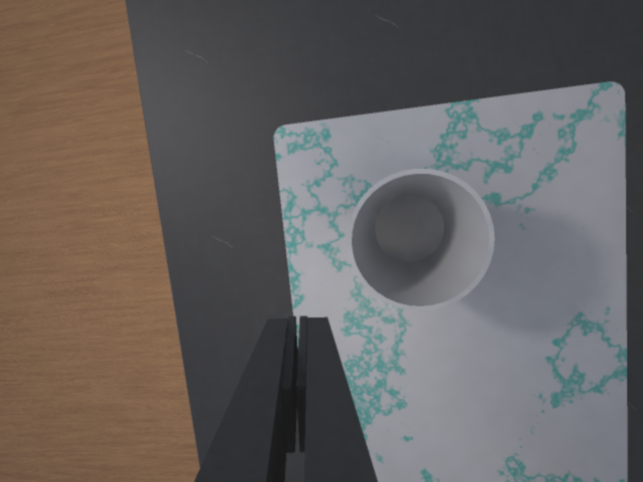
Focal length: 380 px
Distance from the spot at (161, 66) to the cup near (420, 239)? 0.26 m
What depth would a depth sensor at the camera report for the cup near (420, 239)? 0.31 m
In this picture, how far from the camera is the spot at (158, 314)? 1.40 m
The spot at (115, 338): less than 0.58 m from camera? Reply YES or NO. NO
At what distance from the camera does the spot at (161, 66) appear? 0.33 m
